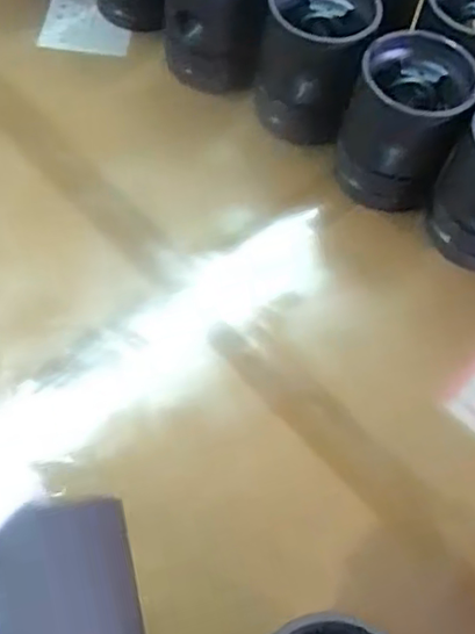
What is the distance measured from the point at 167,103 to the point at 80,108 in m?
0.081

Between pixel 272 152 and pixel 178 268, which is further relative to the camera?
pixel 272 152

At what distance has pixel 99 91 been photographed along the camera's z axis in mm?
665

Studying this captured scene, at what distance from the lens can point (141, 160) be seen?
0.628 m

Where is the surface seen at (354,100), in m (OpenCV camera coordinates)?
(0.091, -0.169, 0.556)

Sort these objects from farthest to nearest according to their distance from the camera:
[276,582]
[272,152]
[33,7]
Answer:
[33,7] → [272,152] → [276,582]

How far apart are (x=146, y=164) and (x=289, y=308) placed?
0.195 m

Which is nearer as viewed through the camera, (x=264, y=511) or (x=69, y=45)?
(x=264, y=511)

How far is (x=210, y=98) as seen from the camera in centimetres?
68.1

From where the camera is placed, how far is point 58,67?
682 millimetres

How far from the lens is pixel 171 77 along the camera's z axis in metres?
0.683

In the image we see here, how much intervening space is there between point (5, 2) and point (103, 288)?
361mm

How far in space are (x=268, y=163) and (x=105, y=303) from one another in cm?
21.0

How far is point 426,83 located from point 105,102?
0.288m

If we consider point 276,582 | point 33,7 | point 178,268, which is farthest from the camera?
point 33,7

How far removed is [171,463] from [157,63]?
0.411 metres

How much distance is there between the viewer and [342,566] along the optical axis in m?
0.460

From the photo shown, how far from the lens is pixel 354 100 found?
556 mm

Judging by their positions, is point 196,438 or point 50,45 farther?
point 50,45

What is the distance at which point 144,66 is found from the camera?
689 mm

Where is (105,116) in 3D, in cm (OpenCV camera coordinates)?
(-12.2, -18.3, 64.7)

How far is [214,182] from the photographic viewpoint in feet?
2.040

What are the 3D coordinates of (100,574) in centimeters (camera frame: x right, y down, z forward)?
(-4.4, 8.2, 21.7)
